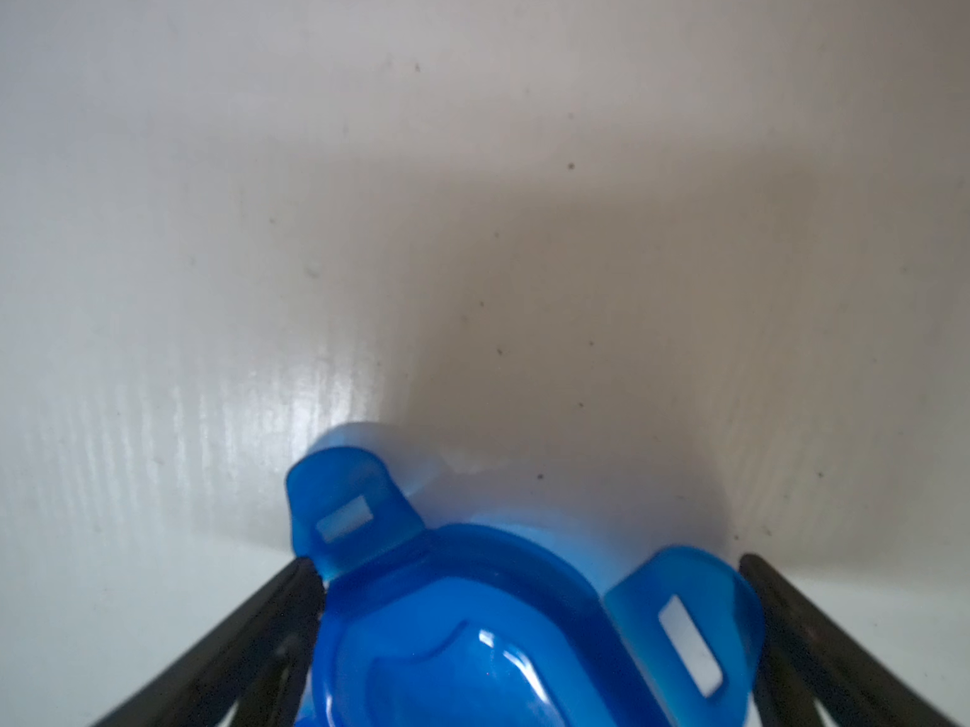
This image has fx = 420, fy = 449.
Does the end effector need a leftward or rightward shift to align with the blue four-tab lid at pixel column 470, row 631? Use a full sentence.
The side of the gripper that the blue four-tab lid at pixel column 470, row 631 is on is the left.
